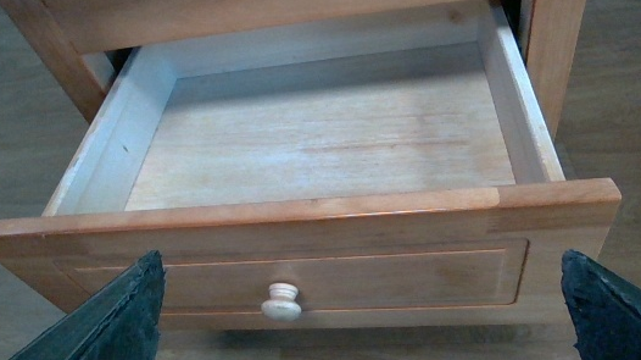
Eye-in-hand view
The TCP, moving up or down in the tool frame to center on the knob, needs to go 158 millimetres down.
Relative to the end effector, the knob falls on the left.
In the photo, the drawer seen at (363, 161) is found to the right of the gripper.
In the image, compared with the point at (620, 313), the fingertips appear higher.
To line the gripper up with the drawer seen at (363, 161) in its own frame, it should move 34 millimetres right and 145 millimetres down.
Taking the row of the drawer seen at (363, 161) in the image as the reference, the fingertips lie below it.
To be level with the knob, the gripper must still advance 132 millimetres.
